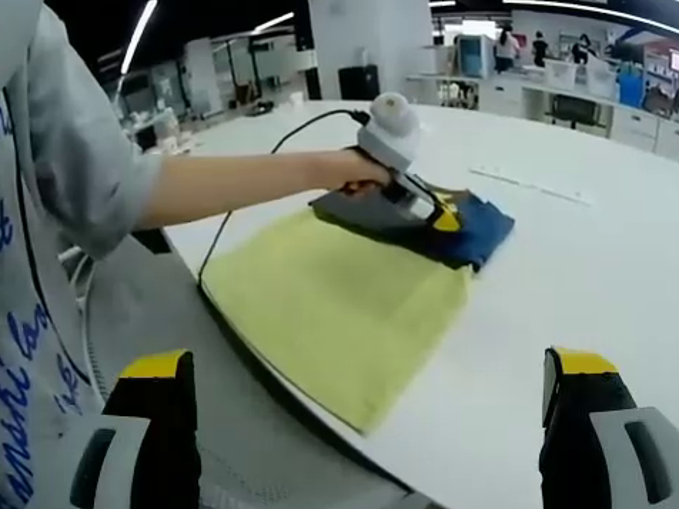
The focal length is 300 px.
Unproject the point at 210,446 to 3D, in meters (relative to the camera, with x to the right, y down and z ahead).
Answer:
(-0.137, 0.202, 0.246)

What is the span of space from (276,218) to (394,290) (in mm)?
299

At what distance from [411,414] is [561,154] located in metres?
0.785

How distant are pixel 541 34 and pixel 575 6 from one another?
1.186m

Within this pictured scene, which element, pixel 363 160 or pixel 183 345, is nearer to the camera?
pixel 363 160

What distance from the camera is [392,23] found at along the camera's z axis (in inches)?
93.56

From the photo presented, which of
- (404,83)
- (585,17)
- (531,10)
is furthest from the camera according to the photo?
(531,10)

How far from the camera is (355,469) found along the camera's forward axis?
8.48 inches

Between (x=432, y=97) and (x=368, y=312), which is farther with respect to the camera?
(x=432, y=97)

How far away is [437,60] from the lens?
7.367ft

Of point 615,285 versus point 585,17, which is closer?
point 615,285

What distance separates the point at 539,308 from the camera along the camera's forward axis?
0.299 metres

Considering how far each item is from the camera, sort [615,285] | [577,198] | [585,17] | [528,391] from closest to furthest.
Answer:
1. [528,391]
2. [615,285]
3. [577,198]
4. [585,17]

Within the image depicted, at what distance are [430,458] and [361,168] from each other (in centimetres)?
30.2

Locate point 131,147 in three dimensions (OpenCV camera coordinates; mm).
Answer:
(-206, -96, 230)

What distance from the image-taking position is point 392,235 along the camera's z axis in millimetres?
458

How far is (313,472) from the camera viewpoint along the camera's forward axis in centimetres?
21.6

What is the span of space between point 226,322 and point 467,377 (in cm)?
31.6

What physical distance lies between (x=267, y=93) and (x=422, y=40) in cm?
419.6

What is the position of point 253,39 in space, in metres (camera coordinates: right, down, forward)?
(-2.038, -4.618, 5.178)

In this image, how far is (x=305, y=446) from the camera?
244 mm

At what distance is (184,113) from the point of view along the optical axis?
17.643ft

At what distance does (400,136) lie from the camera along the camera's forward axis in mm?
303
